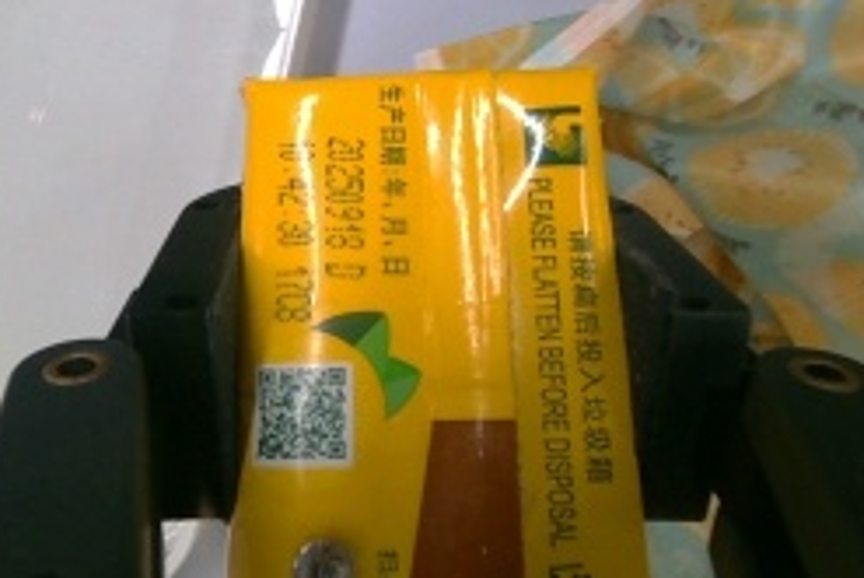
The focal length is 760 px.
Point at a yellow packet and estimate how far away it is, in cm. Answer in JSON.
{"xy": [435, 551], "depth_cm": 8.2}
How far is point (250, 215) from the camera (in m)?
0.10
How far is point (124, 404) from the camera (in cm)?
7.1
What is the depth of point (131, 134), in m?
0.29
